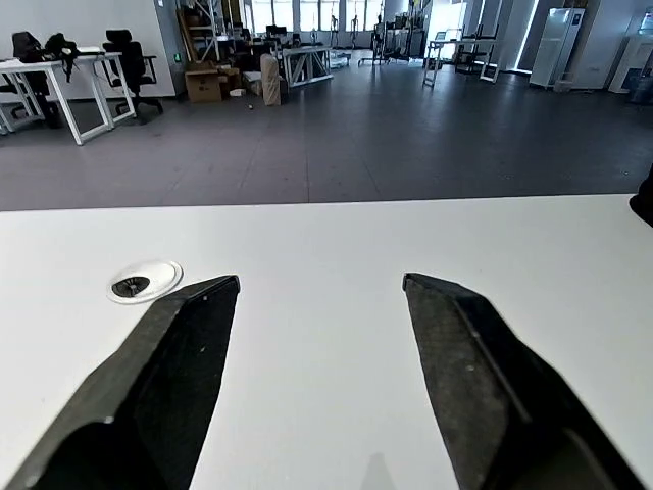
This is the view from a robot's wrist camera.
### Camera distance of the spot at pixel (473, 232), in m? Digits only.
0.337

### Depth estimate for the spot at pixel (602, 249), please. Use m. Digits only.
0.315

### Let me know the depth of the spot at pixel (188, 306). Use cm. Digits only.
6.9

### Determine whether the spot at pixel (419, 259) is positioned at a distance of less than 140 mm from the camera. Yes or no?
no

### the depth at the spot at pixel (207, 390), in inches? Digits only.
2.9

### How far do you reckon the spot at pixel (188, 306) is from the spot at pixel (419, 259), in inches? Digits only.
10.2

